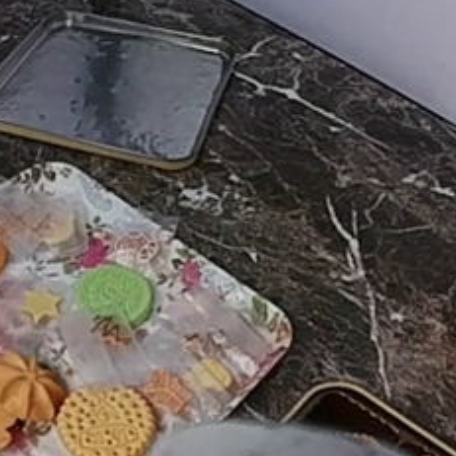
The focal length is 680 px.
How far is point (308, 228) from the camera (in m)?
0.46
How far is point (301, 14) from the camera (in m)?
0.70
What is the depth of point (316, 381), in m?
0.37
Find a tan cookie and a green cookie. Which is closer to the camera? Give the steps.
Tan cookie: at (107, 429), depth ≈ 30.8 cm
Green cookie: at (117, 291), depth ≈ 37.9 cm
Depths: 30.8 < 37.9
Closer: tan cookie
